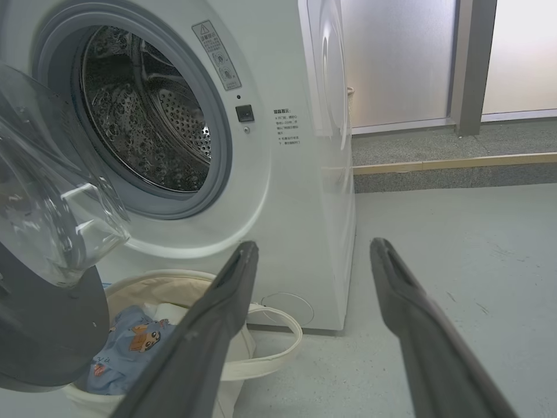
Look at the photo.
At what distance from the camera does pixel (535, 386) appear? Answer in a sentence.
The camera is 42 cm from pixel (535, 386).
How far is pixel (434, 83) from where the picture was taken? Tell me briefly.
Depth: 111 cm.
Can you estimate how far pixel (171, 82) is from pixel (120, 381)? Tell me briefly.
~64 cm
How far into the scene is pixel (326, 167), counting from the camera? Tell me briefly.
Somewhere near 42 cm.
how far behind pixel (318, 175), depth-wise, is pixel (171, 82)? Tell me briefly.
Around 34 cm deeper.
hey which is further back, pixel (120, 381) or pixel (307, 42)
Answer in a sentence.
Pixel (120, 381) is further away.
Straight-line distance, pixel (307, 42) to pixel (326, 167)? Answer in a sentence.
It's about 17 cm.
